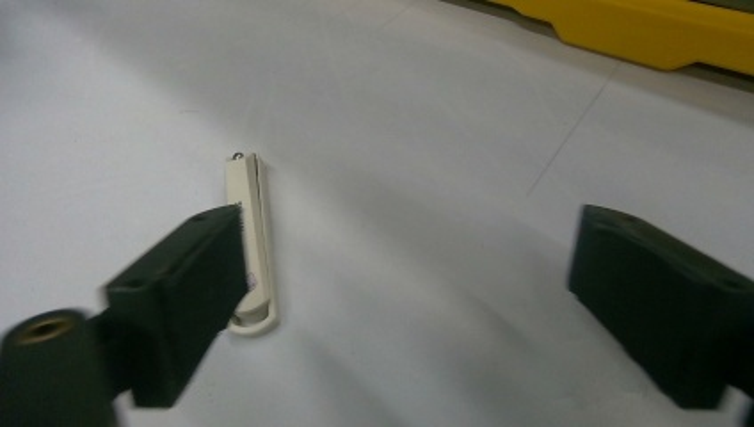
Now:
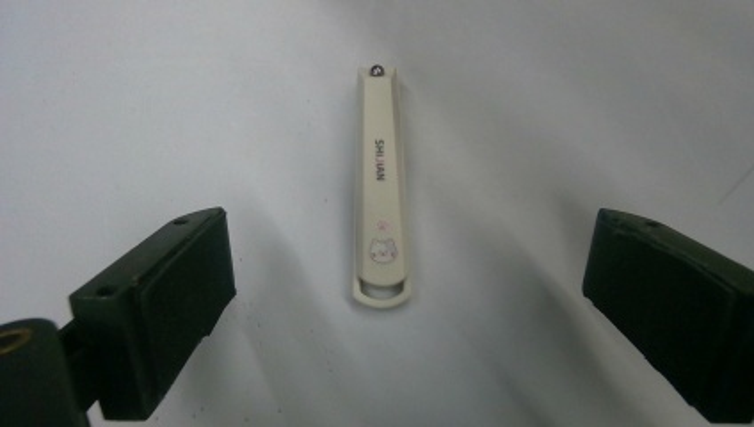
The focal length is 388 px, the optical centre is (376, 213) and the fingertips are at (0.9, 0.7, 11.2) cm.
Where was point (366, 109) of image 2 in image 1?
[228, 183]
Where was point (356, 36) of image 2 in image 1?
[232, 142]
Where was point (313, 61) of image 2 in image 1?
[200, 164]
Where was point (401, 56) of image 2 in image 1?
[267, 148]
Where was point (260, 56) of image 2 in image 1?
[159, 168]
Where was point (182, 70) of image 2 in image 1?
[98, 190]
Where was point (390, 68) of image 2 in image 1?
[248, 152]
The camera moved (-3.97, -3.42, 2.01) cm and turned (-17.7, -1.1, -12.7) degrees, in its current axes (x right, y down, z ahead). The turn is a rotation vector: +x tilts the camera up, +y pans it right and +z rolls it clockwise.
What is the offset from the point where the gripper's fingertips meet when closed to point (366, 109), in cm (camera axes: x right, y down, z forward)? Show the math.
Match in image 1: (228, 183)
Lens distortion: small
With the camera's turn undone = (228, 183) rotated by (17.7, 1.1, 12.7) degrees = (249, 22)
Shift in x = 249 - 366 = -117 px
Pixels from centre = 249 - 376 = -127 px
Depth = (focal length * move right - pixels from centre * move ahead) / shift = (388 * (-3.97) - (-127) * 2.01) / (-117) = (-1540.36 - (-255.27)) / (-117) = -1285.09 / (-117) = 11.0 cm
Right of the camera = (x - centre x) * depth / focal length = (366 - 376) * 11.0 / 388 = -0.3 cm
Down from the camera = (y - centre y) * depth / focal length = (109 - 213) * 11.0 / 388 = -2.9 cm
Offset = (right, down, depth) - fingertips = (-0.3, -2.9, 11.0) - (0.9, 0.7, 11.2) = (-1.2, -3.6, -0.2) cm
Is that point where the fingertips would close? no
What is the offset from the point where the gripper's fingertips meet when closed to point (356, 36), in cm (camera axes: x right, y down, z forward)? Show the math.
Match in image 1: (232, 142)
Lens distortion: small
With the camera's turn undone = (232, 142) rotated by (17.7, 1.1, 12.7) degrees = (258, -27)
Shift in x = 258 - 356 = -98 px
Pixels from centre = 258 - 376 = -118 px
Depth = (focal length * move right - pixels from centre * move ahead) / shift = (388 * (-3.97) - (-118) * 2.01) / (-98) = (-1540.36 - (-237.18)) / (-98) = -1303.18 / (-98) = 13.3 cm
Right of the camera = (x - centre x) * depth / focal length = (356 - 376) * 13.3 / 388 = -0.7 cm
Down from the camera = (y - centre y) * depth / focal length = (36 - 213) * 13.3 / 388 = -6.1 cm
Offset = (right, down, depth) - fingertips = (-0.7, -6.1, 13.3) - (0.9, 0.7, 11.2) = (-1.6, -6.8, 2.1) cm
Is that point where the fingertips would close? no
